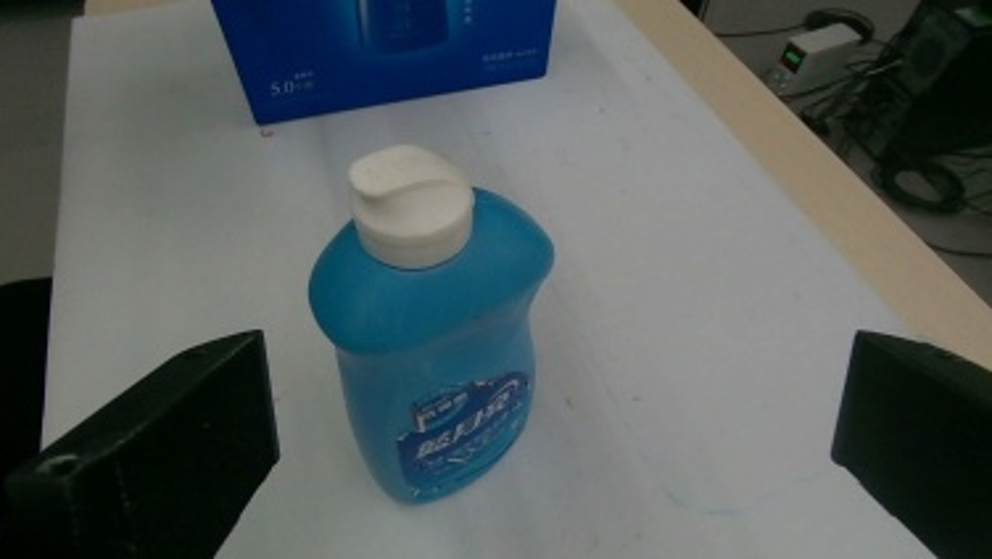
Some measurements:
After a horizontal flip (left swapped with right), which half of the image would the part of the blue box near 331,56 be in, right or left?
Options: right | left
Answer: right
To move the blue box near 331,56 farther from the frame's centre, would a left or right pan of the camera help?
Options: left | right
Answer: right
